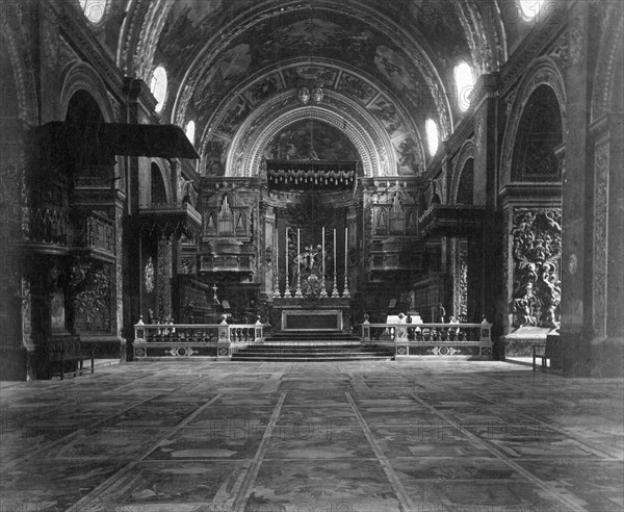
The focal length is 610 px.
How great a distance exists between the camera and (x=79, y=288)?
1188 centimetres

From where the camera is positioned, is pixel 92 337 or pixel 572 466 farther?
pixel 92 337

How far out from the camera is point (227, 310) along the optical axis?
2605 cm

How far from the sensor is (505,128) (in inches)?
643

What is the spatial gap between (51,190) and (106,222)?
10.7 ft

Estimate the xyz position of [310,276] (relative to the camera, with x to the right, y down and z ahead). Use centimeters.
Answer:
(-7, 88, 2645)

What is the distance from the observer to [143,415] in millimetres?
6879

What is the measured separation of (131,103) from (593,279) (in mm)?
12631

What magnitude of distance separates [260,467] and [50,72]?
32.8 ft

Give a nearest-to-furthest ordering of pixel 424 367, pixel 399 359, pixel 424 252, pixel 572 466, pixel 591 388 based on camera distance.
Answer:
pixel 572 466
pixel 591 388
pixel 424 367
pixel 399 359
pixel 424 252

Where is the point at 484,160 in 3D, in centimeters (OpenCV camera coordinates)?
(476, -263, 1694)

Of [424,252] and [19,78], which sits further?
[424,252]

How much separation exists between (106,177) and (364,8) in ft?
38.1

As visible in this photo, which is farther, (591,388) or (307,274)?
(307,274)

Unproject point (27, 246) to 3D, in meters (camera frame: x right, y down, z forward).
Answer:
(-4.78, -0.17, 10.30)

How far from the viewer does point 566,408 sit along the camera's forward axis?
7.36m

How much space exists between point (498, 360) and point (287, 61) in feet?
52.2

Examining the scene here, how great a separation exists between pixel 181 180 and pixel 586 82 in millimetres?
15431

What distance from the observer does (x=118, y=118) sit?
1653 cm

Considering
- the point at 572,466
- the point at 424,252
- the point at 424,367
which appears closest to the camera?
the point at 572,466

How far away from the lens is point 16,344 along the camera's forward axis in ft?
34.6

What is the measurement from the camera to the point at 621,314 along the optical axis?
10750 millimetres

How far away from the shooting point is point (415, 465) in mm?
4574
